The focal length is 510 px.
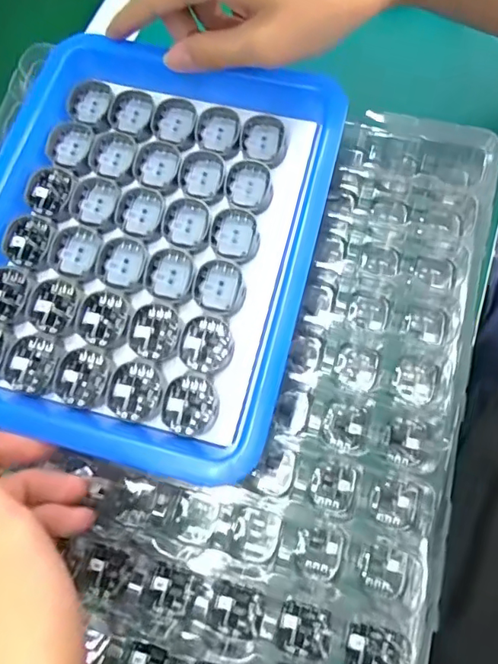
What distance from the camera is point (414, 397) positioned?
292mm

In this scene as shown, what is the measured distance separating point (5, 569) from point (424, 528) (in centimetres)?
19.4

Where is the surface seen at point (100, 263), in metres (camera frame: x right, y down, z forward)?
(-0.077, -0.037, 0.270)

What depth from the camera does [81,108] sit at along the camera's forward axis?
293 mm

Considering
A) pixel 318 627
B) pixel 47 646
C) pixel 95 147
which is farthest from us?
pixel 95 147

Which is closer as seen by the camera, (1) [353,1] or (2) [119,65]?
(1) [353,1]

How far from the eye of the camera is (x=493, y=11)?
0.787 feet

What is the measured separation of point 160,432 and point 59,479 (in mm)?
46

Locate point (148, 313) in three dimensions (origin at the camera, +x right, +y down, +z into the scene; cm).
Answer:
(-5.0, -1.1, 26.0)

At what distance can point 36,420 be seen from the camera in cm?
24.0

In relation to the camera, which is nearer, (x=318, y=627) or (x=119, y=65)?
(x=318, y=627)

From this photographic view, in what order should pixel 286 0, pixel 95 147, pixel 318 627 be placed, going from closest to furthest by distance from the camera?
pixel 286 0 < pixel 318 627 < pixel 95 147

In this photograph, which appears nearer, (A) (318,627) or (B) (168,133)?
(A) (318,627)

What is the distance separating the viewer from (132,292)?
0.267m

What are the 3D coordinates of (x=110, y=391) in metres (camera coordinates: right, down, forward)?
(-0.066, 0.027, 0.254)

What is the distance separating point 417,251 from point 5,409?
23.4cm

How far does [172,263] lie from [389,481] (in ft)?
0.548

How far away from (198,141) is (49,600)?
0.221m

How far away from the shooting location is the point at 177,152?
281mm

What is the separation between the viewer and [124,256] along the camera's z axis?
10.67 inches

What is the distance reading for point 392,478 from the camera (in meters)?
0.284

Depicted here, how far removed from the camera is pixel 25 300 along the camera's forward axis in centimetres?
26.8

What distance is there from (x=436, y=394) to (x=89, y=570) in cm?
20.1
